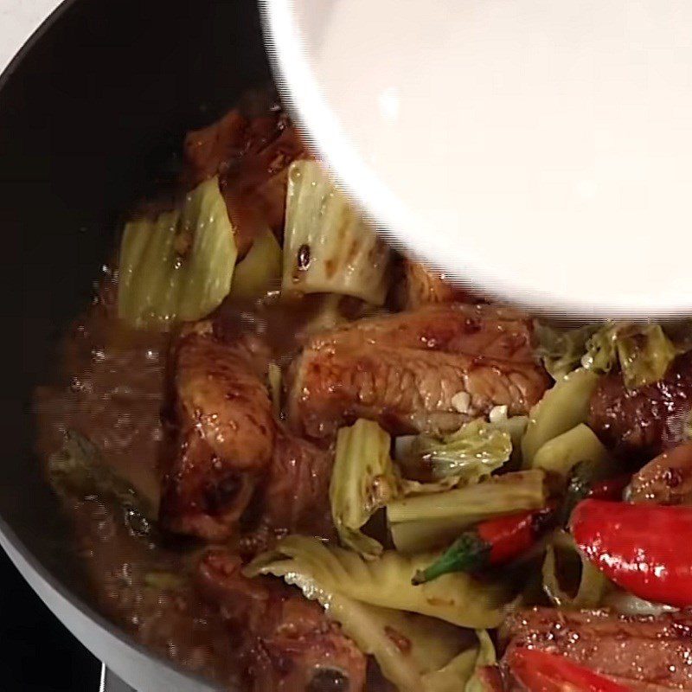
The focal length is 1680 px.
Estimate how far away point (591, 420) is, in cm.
41.4
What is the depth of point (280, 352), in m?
0.445
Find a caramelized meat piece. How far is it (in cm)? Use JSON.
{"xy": [416, 371], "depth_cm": 42.1}
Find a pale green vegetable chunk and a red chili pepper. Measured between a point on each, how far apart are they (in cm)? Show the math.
Pale green vegetable chunk: pixel (385, 582), depth: about 38.6 cm
Red chili pepper: pixel (489, 543), depth: about 39.0 cm
Difference in the image plane: about 2.6 cm
Depth difference = 39.0 - 38.6 = 0.4 cm
Total distance = sqrt(difference in the image plane^2 + depth difference^2) = sqrt(2.6^2 + 0.4^2) = 2.6 cm
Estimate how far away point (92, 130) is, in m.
0.455
